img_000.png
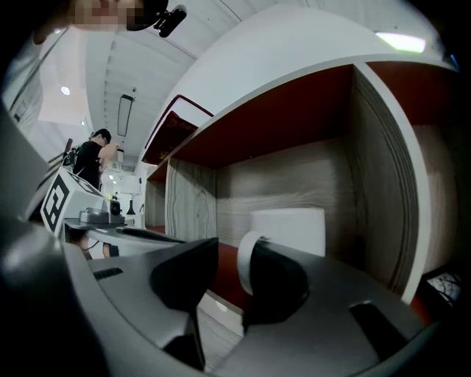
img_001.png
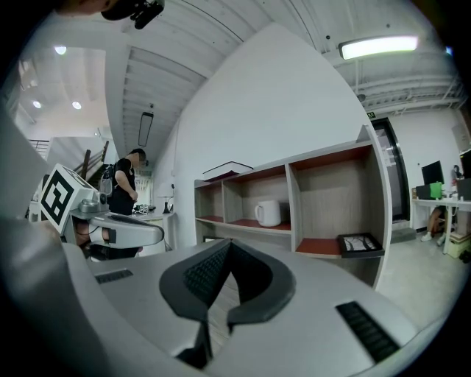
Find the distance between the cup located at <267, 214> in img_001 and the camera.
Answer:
approximately 14.7 inches
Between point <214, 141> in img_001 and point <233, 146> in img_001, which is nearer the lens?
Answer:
point <233, 146> in img_001
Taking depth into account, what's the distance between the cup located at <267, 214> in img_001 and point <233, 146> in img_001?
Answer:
approximately 18.7 inches
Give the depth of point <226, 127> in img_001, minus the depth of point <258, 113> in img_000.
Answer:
25.0 inches
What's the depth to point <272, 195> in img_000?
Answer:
approximately 8.1 inches
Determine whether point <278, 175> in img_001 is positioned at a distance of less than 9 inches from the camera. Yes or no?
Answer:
no
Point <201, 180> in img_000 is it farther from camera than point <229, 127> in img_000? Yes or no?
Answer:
yes
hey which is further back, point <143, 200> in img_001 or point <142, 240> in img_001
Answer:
point <143, 200> in img_001
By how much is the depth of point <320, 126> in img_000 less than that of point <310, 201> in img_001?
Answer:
9.7 inches
